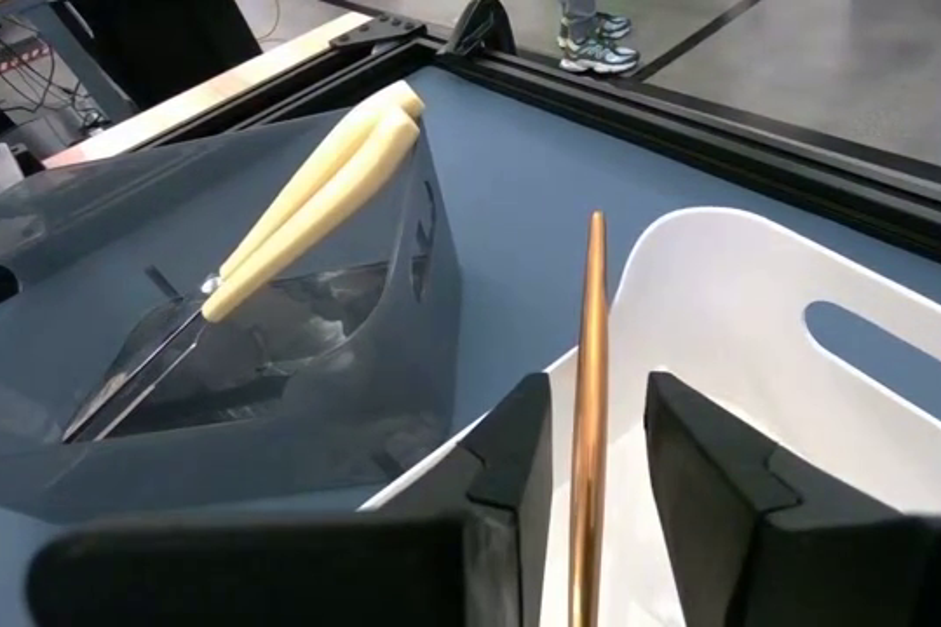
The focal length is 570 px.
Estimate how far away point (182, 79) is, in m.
2.137
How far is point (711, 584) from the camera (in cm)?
7.4
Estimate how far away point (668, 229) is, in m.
0.162
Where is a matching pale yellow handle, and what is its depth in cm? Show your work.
Location: (368, 168)
Opposite edges: (222, 320), (410, 119)
Apparent size = √((410 - 222)² + (320 - 119)²) = 275 px
Actual size ≈ 10.7 cm
Depth = focal length × actual size / apparent size = 570 × 10.7 / 275 = 22.2 cm
